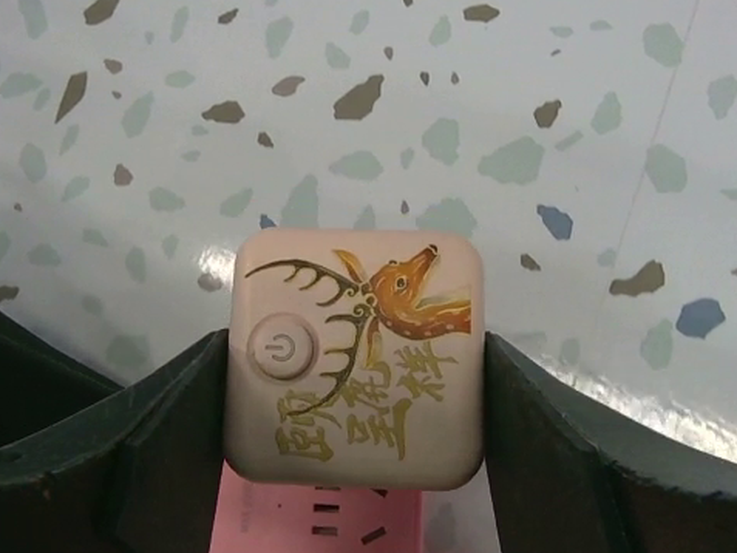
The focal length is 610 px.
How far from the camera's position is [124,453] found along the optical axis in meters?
0.081

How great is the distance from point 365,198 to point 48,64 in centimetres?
17.2

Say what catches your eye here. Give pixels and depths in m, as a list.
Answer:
- plug [356,345]: 0.129 m

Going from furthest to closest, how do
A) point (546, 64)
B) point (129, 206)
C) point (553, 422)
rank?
1. point (129, 206)
2. point (546, 64)
3. point (553, 422)

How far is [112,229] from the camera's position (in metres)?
0.254

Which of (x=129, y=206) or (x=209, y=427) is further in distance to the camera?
(x=129, y=206)

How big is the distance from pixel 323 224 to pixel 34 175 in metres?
0.139

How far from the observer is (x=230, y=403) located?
12.9 centimetres

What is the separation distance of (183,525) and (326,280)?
0.056 metres

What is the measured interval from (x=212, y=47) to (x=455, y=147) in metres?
0.119

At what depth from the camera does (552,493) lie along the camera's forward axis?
9.0 cm

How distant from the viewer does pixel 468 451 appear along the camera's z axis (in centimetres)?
12.5

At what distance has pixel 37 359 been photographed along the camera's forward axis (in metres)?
0.192

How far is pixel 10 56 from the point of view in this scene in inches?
11.36

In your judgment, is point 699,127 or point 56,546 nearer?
point 56,546

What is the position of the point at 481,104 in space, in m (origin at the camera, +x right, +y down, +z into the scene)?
(0.043, -0.067, 0.235)

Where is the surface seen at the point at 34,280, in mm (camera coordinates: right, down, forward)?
(-143, 2, 256)

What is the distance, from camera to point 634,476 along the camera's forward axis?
0.066 m
